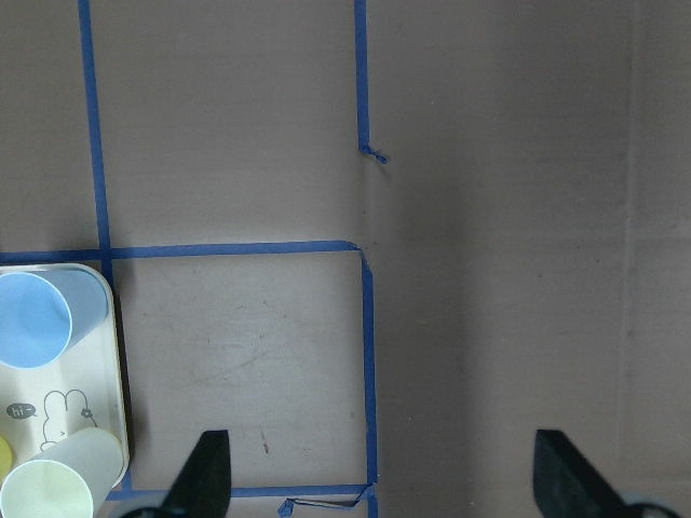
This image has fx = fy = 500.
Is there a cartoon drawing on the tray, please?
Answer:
Yes, there is.
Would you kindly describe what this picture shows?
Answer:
A grey-brown surface marked with strips of blue tape, with a white tray holding cups at the left and dark gripper fingers at the bottom edge.
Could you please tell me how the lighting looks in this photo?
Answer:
Dim but fairly even
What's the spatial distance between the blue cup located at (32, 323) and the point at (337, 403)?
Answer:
27.9 centimetres.
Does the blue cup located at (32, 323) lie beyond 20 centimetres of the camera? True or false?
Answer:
True.
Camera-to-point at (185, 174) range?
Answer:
45.0 centimetres.
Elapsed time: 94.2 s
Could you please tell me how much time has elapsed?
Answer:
The elapsed time is 94.2 s.
